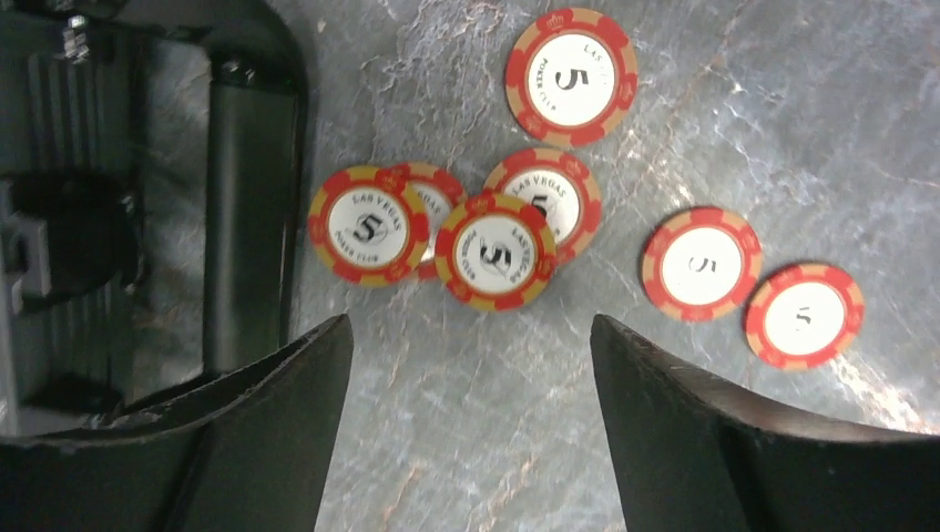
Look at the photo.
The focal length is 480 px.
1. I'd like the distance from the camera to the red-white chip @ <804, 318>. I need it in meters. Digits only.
0.165
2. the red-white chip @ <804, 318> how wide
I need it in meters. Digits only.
0.040
